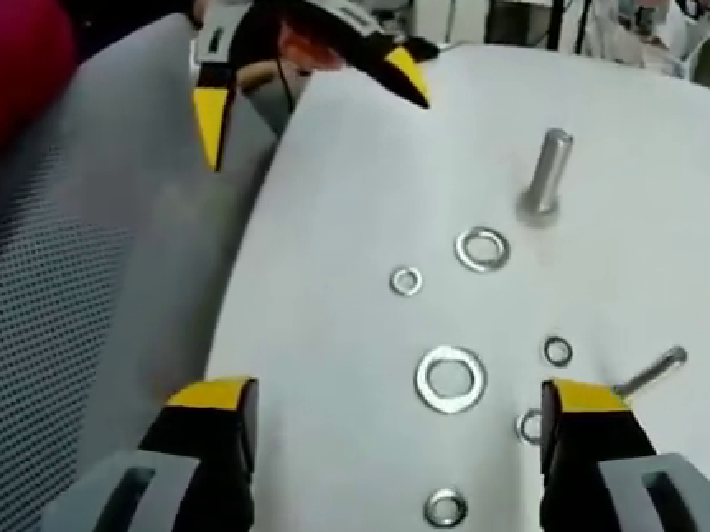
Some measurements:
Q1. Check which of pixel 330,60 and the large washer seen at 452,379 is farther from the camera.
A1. pixel 330,60

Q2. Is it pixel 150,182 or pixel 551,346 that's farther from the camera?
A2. pixel 150,182

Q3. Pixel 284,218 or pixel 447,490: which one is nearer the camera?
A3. pixel 447,490

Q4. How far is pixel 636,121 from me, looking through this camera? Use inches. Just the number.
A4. 11.7

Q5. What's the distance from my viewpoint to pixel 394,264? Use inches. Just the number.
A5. 8.4

